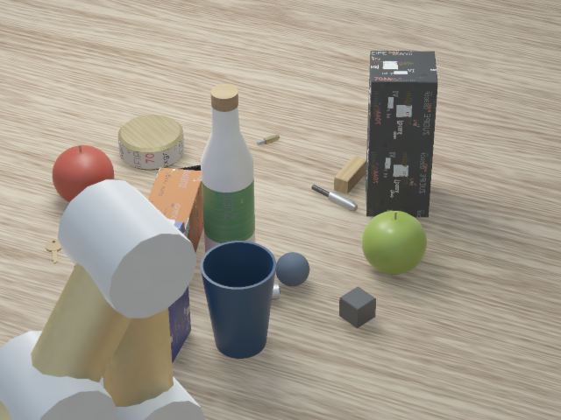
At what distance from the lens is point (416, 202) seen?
172.7cm

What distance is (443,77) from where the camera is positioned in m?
2.00

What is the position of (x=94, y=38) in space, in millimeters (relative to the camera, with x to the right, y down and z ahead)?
(-275, -253, 2089)

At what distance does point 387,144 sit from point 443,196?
14.0 cm

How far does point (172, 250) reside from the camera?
3.713 ft

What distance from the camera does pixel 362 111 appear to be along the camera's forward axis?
193.0cm

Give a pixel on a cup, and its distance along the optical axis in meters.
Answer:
(238, 305), 1.485 meters

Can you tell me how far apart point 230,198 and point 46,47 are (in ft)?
1.96

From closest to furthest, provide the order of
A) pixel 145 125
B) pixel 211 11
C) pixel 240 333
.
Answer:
pixel 240 333 < pixel 145 125 < pixel 211 11

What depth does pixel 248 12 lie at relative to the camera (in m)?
2.15

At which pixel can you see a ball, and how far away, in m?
(292, 269), 1.614 m

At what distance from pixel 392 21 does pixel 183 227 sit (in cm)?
75.4

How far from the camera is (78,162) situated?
5.655ft

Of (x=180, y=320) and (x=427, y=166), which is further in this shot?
(x=427, y=166)

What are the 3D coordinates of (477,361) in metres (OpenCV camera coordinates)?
(0.214, 0.165, 1.538)

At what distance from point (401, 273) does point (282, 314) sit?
0.15m

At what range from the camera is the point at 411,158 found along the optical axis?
168.8 cm

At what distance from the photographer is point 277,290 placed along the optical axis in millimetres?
1610

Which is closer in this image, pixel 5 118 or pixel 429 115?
pixel 429 115
